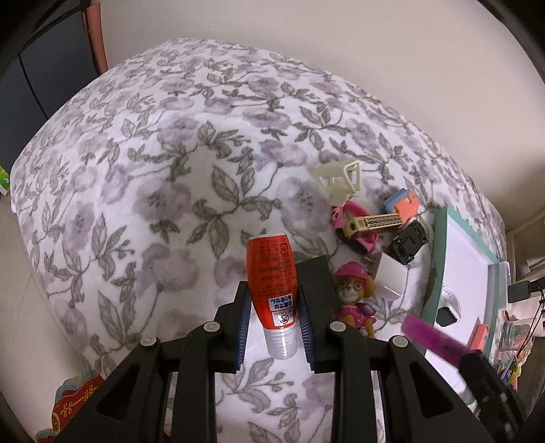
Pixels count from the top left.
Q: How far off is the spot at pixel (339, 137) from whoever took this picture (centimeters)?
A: About 29.4 cm.
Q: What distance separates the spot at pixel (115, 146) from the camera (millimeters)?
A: Estimated at 233 mm.
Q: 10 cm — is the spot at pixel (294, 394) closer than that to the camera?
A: Nope
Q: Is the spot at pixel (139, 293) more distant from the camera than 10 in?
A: Nope
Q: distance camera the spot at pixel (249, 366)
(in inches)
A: Close to 6.6 in.
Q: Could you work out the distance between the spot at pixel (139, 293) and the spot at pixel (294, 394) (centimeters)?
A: Straight line: 18.5 cm.
